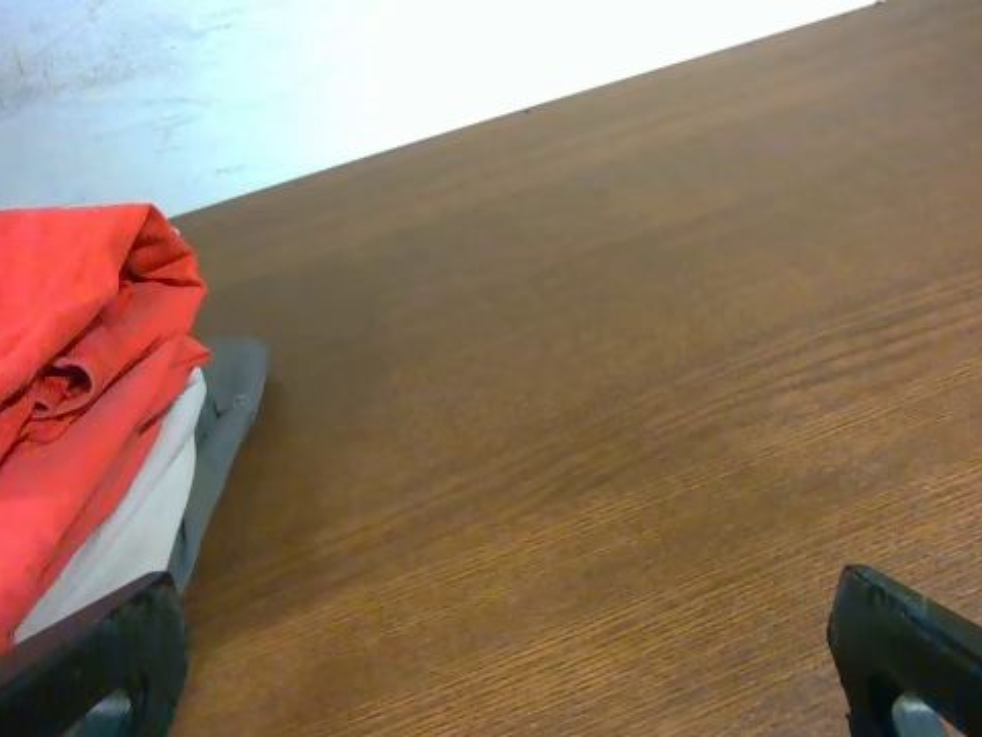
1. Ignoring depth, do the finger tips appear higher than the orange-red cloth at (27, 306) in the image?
No.
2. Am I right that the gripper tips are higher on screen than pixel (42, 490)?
No.
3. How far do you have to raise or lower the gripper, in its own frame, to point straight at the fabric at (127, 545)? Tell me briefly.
Move the gripper 9.3 cm down.
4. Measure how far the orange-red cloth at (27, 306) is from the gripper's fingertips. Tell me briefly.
The gap is 22.6 cm.
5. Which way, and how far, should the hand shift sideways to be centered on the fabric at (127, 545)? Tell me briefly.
14.2 cm left, roughly.
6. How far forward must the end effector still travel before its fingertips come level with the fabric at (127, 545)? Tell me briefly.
11.9 cm ahead.
